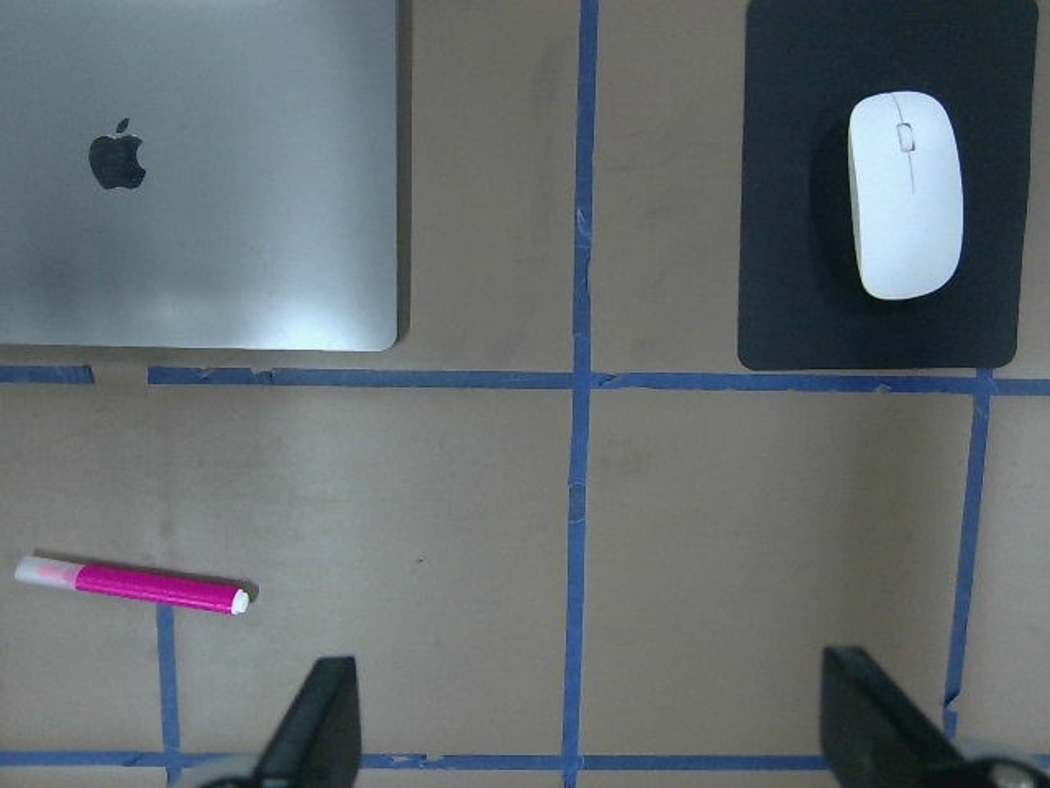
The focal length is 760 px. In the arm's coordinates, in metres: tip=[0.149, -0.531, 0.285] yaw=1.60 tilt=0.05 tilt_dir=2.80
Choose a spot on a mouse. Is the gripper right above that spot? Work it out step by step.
Mouse: at (903, 192)
Where the gripper would land: (541, 461)
Offset right in the image ≈ 0.196 m
Offset up in the image ≈ 0.146 m
Image right, in the arm's axes = (cos(yaw), sin(yaw)) = (cos(1.60), sin(1.60)) = (-0.029, 1.000)
Image up, in the arm's axes = (-sin(yaw), cos(yaw)) = (-1.000, -0.029)
Move = offset right × image right + offset up × image up = 0.196 × (-0.029, 1.000) + 0.146 × (-1.000, -0.029) = (-0.152, 0.192) m
New position = tip + move = (0.149, -0.531) + (-0.152, 0.192) = (-0.003, -0.339) m
Length of the move = √((-0.152)² + 0.192²) = 0.245 m
Lined up (within 0.02 m)? 0.245 ≥ 0.02, so no
